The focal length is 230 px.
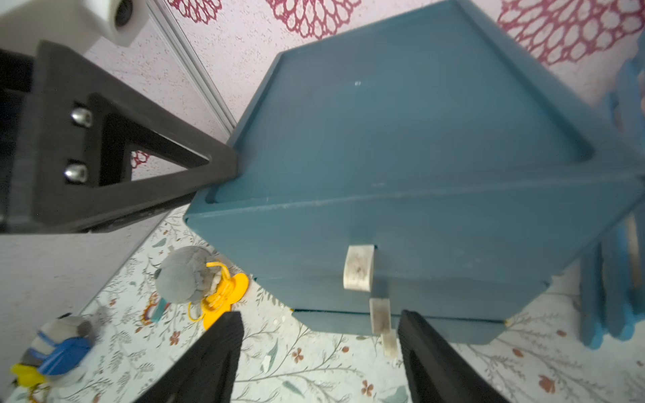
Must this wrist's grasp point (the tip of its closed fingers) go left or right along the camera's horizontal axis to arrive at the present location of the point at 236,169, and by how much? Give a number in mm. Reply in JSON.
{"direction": "left", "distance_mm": 49}

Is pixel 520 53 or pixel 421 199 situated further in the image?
pixel 520 53

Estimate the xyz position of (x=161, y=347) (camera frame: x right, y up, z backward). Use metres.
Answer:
(-0.232, -0.205, -0.329)

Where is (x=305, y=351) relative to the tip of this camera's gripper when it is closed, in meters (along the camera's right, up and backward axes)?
(-0.017, -0.123, -0.176)

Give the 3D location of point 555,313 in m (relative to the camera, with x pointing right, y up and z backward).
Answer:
(0.236, -0.108, -0.225)

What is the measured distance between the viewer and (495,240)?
0.10 m

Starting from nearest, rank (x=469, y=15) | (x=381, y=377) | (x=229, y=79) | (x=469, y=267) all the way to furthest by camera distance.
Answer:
1. (x=469, y=267)
2. (x=469, y=15)
3. (x=381, y=377)
4. (x=229, y=79)

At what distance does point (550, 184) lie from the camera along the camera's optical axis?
0.07 m

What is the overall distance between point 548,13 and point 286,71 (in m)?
0.37

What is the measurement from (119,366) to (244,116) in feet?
1.33

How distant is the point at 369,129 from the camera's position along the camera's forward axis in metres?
0.12

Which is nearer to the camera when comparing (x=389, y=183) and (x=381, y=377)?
(x=389, y=183)

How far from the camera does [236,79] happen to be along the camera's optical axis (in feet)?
1.96

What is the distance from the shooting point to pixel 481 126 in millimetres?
102

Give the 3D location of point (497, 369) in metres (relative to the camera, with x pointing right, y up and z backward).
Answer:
(0.169, -0.153, -0.214)

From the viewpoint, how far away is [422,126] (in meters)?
0.11

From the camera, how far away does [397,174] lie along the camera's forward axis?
0.326 ft

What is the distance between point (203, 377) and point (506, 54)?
193mm

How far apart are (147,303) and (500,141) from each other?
510mm

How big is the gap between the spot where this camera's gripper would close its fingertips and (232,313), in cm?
3.8

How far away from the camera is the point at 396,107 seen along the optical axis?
129 mm

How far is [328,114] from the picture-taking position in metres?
0.15

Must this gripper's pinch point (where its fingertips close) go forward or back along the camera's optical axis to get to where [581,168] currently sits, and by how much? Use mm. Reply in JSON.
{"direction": "back", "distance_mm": 23}

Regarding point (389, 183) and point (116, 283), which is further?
point (116, 283)

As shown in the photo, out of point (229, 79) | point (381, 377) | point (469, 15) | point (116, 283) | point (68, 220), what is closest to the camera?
point (68, 220)

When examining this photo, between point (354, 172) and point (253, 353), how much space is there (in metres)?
0.28

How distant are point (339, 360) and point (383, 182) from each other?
238mm
